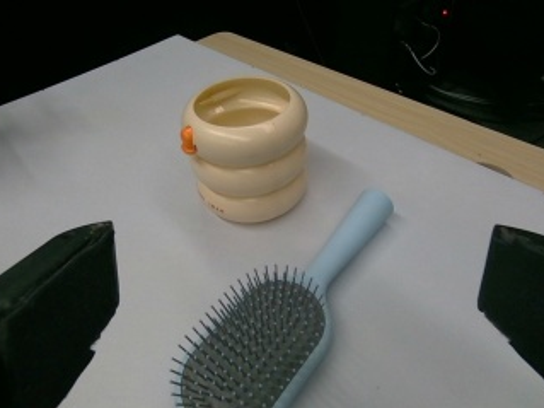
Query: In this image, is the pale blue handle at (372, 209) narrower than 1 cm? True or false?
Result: false
